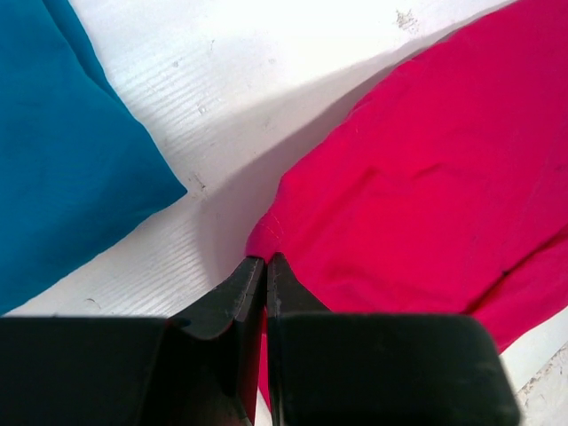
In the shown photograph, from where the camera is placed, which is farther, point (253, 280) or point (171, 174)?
point (171, 174)

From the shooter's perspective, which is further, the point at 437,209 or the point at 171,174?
the point at 437,209

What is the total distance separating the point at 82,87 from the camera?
6.08 inches

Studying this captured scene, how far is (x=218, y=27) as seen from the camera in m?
0.204

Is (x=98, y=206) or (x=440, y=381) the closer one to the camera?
(x=440, y=381)

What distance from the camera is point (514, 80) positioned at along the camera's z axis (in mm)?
288

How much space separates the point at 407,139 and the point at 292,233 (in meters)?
0.118

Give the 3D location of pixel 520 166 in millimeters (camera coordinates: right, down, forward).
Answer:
(216, -47, 309)

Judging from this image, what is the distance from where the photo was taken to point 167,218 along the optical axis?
8.47 inches

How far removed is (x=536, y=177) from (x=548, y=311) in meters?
0.144

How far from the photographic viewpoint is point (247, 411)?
7.9cm

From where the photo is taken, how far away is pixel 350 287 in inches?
10.33

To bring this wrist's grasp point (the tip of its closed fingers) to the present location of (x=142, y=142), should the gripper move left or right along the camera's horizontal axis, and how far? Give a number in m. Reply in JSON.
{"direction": "left", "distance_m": 0.060}

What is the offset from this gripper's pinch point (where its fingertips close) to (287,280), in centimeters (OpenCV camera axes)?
(0.8, 0.2, -4.3)

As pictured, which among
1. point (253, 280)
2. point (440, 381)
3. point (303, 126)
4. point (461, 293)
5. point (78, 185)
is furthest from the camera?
point (461, 293)

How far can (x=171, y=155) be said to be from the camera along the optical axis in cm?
20.9

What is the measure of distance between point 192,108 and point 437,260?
231mm

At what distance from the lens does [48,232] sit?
0.486 ft

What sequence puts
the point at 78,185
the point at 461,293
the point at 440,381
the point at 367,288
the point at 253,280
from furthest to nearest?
the point at 461,293, the point at 367,288, the point at 78,185, the point at 253,280, the point at 440,381

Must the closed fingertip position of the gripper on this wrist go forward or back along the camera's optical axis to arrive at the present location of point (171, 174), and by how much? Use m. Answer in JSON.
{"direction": "forward", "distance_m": 0.032}

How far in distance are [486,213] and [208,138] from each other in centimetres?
24.9

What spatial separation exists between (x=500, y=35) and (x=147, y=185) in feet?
0.961

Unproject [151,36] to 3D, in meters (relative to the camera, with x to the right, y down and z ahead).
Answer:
(-0.072, -0.101, 0.191)

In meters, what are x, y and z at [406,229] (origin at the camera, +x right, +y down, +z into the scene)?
(0.100, 0.009, 0.276)

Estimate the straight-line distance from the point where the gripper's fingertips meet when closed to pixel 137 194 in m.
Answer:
0.075

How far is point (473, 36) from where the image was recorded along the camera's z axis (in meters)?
0.266

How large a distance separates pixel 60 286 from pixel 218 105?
0.142 metres
